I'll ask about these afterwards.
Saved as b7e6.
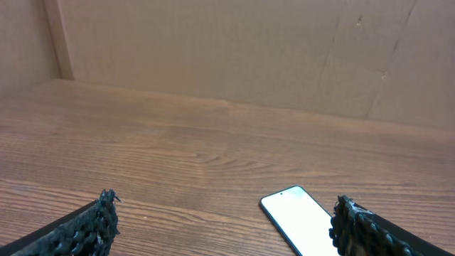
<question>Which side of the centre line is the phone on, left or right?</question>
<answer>right</answer>
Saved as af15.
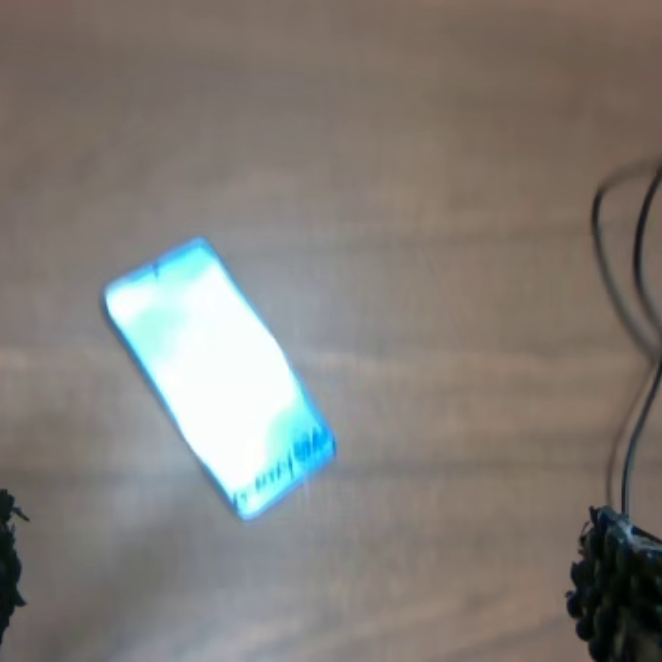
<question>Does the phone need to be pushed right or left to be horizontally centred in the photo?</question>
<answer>right</answer>
